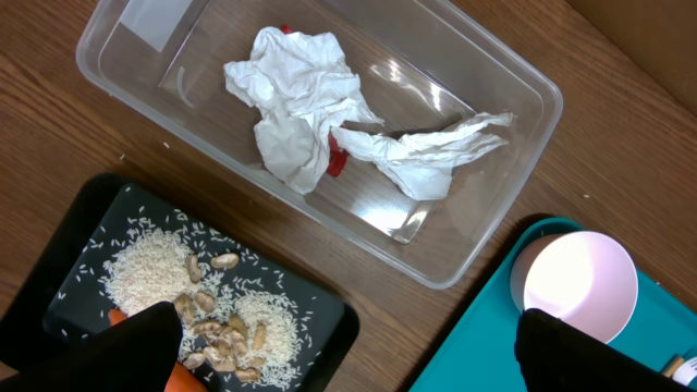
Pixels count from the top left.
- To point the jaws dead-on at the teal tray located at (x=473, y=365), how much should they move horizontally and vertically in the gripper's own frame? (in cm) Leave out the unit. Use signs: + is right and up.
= 13.4, -26.3
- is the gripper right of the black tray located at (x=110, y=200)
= Yes.
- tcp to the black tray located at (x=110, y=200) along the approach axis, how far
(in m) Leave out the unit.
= 0.221
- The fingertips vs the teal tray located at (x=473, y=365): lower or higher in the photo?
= Higher.
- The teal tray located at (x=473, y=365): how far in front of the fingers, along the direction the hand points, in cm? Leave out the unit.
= 19.5
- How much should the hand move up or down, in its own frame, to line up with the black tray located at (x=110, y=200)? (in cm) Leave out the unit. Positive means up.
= -7.5
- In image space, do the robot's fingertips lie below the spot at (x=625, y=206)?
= Yes.
